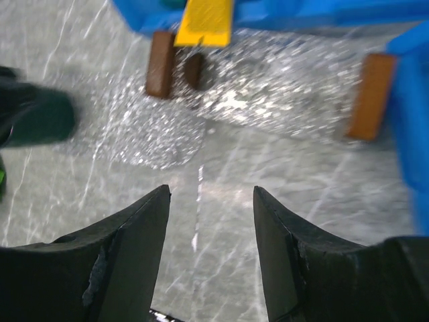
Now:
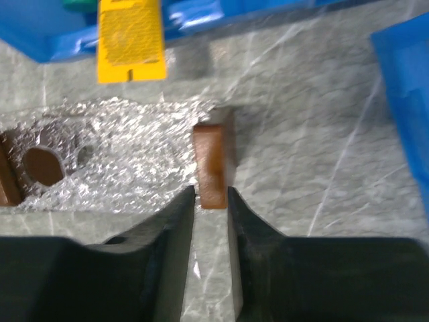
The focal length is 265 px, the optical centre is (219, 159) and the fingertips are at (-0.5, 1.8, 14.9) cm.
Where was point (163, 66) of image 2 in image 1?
[226, 37]
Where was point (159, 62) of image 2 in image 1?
[224, 34]
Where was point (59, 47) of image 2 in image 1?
[149, 22]
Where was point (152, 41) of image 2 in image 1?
[222, 20]
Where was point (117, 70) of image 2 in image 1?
[193, 36]
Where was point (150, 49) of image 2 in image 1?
[219, 25]
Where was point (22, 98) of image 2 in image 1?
[108, 64]
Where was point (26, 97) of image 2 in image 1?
[111, 64]
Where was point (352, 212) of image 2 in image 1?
[347, 216]
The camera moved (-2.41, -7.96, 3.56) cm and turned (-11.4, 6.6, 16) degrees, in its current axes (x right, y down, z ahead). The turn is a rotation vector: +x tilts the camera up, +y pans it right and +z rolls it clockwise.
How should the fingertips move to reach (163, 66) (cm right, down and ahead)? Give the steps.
In image 1: (226, 37)
Lens distortion: small
With the camera's turn undone = (226, 37) rotated by (11.4, -6.6, -16) degrees = (148, -28)
Parallax in y = -28 - 66 = -94 px
Pixels from centre = -28 - 159 = -187 px
Depth = (focal length * move down - pixels from centre * move ahead) / parallax = (265 * (-7.96) - (-187) * 3.56) / (-94) = (-2109.4 - (-665.72)) / (-94) = -1443.68 / (-94) = 15.4 cm
Right of the camera = (x - centre x) * depth / focal length = (163 - 219) * 15.4 / 265 = -3.3 cm
Down from the camera = (y - centre y) * depth / focal length = (66 - 159) * 15.4 / 265 = -5.4 cm
From the fingertips = (right, down, depth) - fingertips = (-3.3, -5.4, 15.4) - (-0.5, 1.8, 14.9) = (-2.8, -7.2, 0.5) cm
Between the fingers? no
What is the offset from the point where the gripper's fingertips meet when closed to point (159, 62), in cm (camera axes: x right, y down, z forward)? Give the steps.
In image 1: (224, 34)
Lens distortion: small
With the camera's turn undone = (224, 34) rotated by (11.4, -6.6, -16) degrees = (145, -31)
Parallax in y = -31 - 62 = -93 px
Pixels from centre = -31 - 159 = -190 px
Depth = (focal length * move down - pixels from centre * move ahead) / parallax = (265 * (-7.96) - (-190) * 3.56) / (-93) = (-2109.4 - (-676.4)) / (-93) = -1433 / (-93) = 15.4 cm
Right of the camera = (x - centre x) * depth / focal length = (159 - 219) * 15.4 / 265 = -3.5 cm
Down from the camera = (y - centre y) * depth / focal length = (62 - 159) * 15.4 / 265 = -5.6 cm
From the fingertips = (right, down, depth) - fingertips = (-3.5, -5.6, 15.4) - (-0.5, 1.8, 14.9) = (-3.0, -7.4, 0.5) cm
Between the fingers? no
